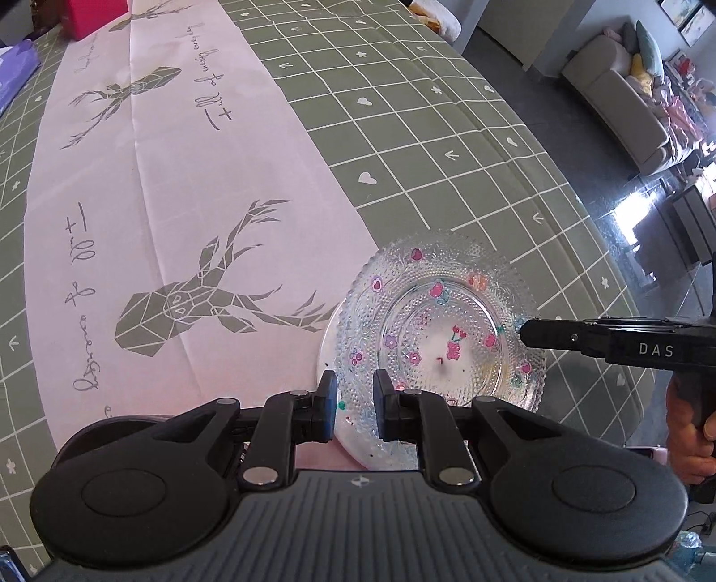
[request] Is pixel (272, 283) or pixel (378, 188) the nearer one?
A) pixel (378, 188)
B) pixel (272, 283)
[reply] B)
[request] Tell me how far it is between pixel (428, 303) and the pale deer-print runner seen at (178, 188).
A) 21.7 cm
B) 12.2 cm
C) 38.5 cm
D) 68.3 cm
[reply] A)
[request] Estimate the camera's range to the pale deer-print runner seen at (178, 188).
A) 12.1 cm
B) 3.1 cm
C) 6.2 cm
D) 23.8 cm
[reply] D)
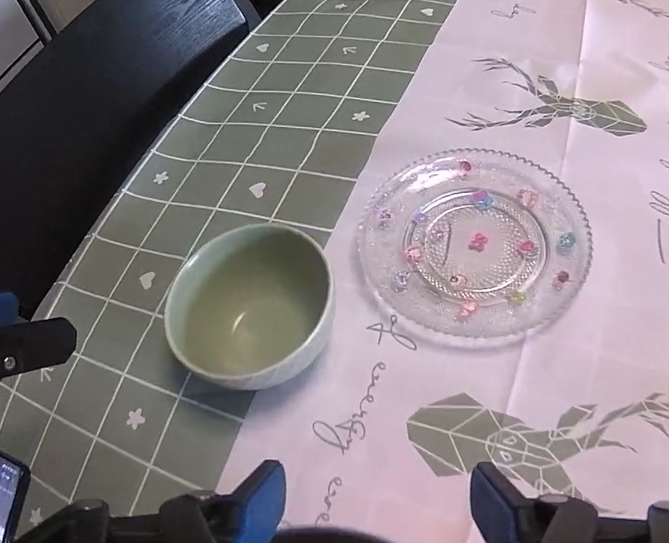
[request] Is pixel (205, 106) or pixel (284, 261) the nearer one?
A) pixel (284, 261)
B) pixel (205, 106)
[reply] A)
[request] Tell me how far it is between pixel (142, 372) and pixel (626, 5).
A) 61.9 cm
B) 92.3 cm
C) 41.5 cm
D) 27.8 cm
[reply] A)
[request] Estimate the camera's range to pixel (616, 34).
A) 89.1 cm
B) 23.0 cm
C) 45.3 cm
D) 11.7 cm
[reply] C)
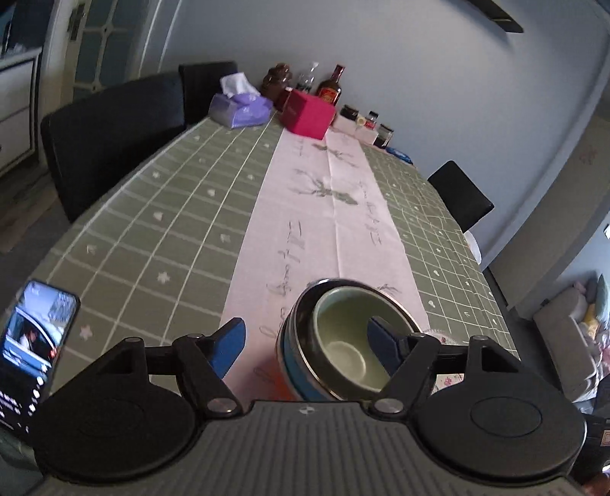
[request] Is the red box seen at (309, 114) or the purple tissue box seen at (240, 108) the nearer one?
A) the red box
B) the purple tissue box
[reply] B)
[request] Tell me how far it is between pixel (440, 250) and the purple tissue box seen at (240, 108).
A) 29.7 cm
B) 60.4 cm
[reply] B)
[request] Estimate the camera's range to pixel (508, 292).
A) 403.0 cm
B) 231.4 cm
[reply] B)
